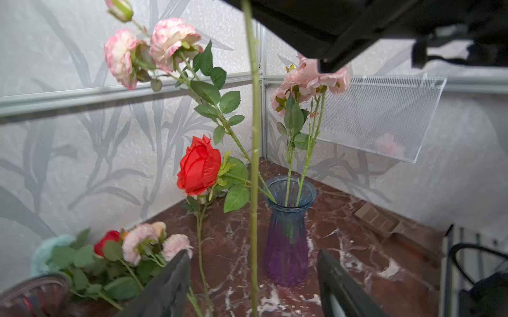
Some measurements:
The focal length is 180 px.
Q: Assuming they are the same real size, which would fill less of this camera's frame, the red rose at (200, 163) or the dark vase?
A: The dark vase
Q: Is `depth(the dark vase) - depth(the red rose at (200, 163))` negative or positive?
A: Positive
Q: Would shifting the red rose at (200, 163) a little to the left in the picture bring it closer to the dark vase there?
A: No
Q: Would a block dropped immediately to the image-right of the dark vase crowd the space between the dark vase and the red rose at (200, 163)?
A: No
